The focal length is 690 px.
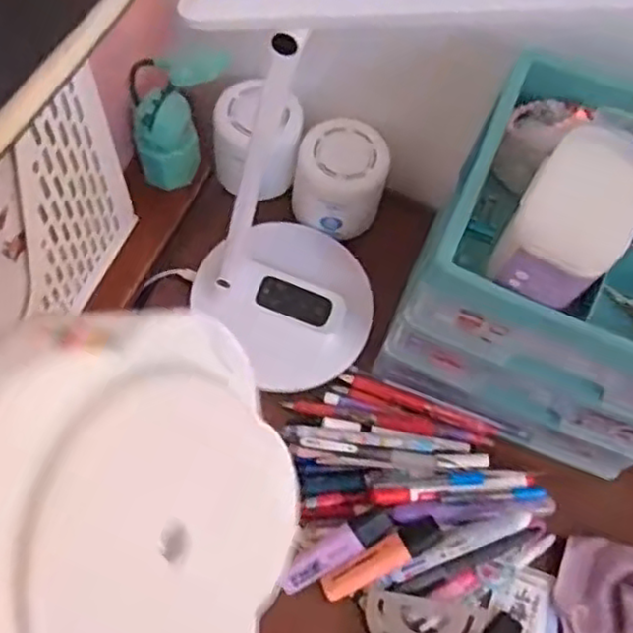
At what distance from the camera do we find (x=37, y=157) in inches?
17.90

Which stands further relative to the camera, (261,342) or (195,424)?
(261,342)

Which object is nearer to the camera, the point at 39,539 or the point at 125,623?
the point at 39,539

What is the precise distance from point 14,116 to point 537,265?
1.001 feet

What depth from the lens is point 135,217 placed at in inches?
26.47

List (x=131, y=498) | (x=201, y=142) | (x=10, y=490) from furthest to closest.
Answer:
(x=201, y=142) > (x=131, y=498) > (x=10, y=490)

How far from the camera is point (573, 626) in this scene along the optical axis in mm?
569

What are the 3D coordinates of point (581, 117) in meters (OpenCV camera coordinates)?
(0.169, -0.128, 0.454)

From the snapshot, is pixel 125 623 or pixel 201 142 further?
pixel 201 142

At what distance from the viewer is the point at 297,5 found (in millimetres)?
320

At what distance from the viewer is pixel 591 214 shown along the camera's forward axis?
40.2 centimetres

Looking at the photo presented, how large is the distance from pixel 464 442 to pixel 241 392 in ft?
1.267

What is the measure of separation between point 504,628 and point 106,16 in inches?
21.11

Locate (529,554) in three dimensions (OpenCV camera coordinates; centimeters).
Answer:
(17.6, 19.8, 59.1)

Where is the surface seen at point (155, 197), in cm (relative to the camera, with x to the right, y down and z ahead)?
(-16.3, -12.1, 68.4)

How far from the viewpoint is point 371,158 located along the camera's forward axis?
2.095 feet

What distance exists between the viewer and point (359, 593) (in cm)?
56.4

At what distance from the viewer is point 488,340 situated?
49.8cm

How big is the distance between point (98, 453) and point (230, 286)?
435mm

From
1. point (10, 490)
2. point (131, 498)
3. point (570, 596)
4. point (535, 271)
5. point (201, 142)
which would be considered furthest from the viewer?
point (201, 142)

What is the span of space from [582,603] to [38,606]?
521 mm

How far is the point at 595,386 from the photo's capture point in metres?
0.505

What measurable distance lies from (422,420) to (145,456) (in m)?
0.422
